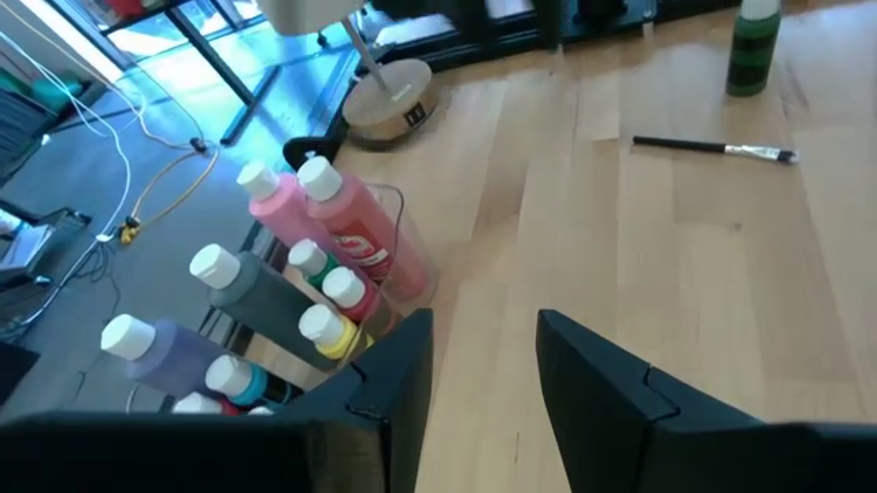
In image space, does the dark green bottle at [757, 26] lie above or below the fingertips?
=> The dark green bottle at [757, 26] appears above the fingertips in the image.
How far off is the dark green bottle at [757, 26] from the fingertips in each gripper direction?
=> 0.257 metres to the right, 0.108 metres up and 0.321 metres forward to get there.
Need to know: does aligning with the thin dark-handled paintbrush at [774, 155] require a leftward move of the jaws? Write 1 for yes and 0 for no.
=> 0
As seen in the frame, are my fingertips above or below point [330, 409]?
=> The fingertips appear above point [330, 409] in the frame.
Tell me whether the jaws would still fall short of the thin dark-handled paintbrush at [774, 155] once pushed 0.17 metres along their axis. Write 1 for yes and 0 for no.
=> 1
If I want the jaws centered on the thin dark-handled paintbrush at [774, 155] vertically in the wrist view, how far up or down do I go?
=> Go 0.004 metres up.
